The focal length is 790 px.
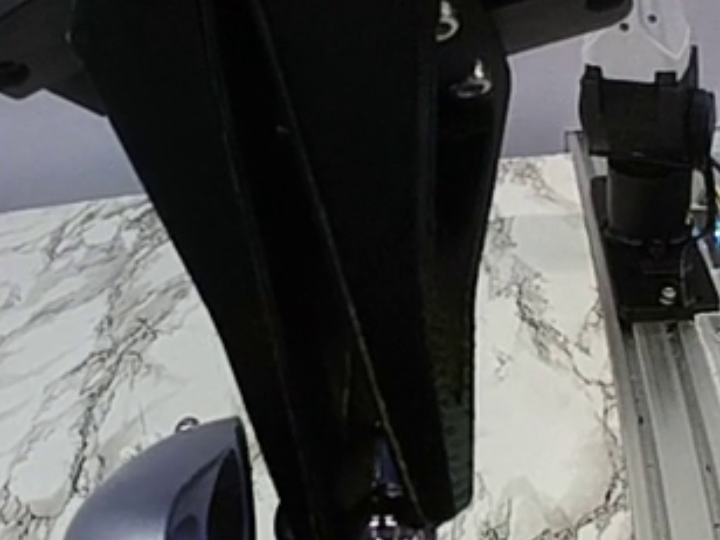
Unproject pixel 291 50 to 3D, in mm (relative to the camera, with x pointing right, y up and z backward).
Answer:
(-7, 24, -84)

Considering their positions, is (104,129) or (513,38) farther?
(104,129)

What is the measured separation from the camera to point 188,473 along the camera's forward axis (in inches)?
3.26

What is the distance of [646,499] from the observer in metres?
0.360

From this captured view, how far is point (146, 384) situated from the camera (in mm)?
507

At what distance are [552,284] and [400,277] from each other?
17.99 inches

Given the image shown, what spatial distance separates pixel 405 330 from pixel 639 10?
1.313ft

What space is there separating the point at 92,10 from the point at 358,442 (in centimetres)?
6.6

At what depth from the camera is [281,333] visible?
0.309 feet

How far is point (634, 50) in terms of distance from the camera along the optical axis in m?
0.443

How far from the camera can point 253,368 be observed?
0.312 feet

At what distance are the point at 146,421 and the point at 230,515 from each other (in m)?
0.400

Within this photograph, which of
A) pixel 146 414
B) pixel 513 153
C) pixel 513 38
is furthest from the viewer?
pixel 513 153

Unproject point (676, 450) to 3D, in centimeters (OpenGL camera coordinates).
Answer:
(16.7, -9.3, -38.4)

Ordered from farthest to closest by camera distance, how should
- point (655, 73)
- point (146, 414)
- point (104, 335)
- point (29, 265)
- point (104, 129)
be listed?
point (104, 129)
point (29, 265)
point (104, 335)
point (146, 414)
point (655, 73)

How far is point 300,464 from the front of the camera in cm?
9.7

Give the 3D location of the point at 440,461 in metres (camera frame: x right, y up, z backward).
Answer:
(0.010, -0.023, -0.093)

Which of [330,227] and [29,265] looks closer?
[330,227]

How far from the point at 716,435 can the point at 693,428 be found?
14 mm

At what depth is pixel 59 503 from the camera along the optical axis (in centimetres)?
42.0

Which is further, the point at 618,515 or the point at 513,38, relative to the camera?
the point at 618,515

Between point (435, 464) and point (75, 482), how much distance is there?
1.306ft

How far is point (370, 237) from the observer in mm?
87
